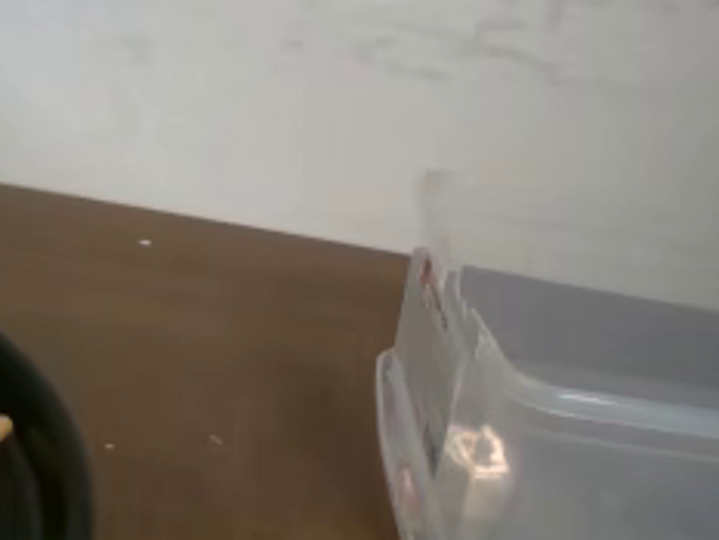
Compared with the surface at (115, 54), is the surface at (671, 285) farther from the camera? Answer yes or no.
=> No
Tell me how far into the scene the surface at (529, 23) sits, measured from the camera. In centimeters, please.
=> 58.5
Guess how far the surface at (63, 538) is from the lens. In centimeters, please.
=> 31.7
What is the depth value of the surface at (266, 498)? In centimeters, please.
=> 38.8
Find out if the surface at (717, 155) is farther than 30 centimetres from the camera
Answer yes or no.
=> Yes
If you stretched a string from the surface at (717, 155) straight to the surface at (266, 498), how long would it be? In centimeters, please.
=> 37.8
